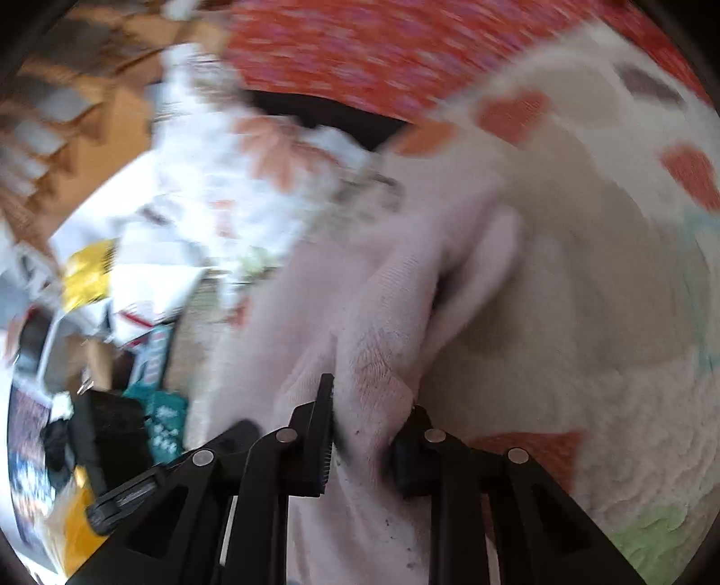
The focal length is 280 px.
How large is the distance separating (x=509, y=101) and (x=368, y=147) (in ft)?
0.790

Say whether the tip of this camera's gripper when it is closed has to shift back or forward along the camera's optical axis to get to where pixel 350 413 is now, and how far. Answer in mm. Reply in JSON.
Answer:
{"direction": "back", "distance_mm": 45}

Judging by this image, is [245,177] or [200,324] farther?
[200,324]

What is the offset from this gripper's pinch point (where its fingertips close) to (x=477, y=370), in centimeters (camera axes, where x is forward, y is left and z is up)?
(1.7, -7.0, 0.1)

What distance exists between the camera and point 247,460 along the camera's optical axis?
6.2cm

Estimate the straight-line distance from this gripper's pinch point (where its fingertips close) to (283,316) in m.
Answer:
0.099

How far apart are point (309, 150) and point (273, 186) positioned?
0.073 m

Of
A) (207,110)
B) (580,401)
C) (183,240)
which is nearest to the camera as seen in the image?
(580,401)

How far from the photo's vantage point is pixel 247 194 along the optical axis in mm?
377

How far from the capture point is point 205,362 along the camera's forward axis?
1.908ft

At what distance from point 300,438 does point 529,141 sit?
0.245 metres

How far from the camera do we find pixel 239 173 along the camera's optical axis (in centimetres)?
35.4

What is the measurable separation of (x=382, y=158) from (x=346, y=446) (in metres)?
0.344

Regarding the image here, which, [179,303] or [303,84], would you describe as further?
[179,303]

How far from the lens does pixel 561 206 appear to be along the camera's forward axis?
132 mm

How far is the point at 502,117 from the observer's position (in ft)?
0.602

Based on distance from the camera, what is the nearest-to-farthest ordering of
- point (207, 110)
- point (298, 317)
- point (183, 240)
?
point (298, 317)
point (207, 110)
point (183, 240)

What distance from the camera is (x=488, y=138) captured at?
19.1 centimetres

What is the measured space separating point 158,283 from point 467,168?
2.787ft

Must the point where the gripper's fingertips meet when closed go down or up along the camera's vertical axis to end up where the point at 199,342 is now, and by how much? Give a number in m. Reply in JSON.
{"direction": "down", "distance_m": 0.057}

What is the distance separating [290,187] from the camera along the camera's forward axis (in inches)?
14.48

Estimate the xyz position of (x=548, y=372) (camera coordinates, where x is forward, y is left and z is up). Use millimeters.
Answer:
(116, -101, -33)

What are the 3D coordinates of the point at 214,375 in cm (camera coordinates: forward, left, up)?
(50.2, 28.6, -13.5)

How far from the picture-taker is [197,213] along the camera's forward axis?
0.462 metres

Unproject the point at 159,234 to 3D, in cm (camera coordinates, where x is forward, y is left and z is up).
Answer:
(68.1, 61.1, 23.5)

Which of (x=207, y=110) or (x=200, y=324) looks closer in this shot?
(x=207, y=110)

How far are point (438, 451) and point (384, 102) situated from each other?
435 millimetres
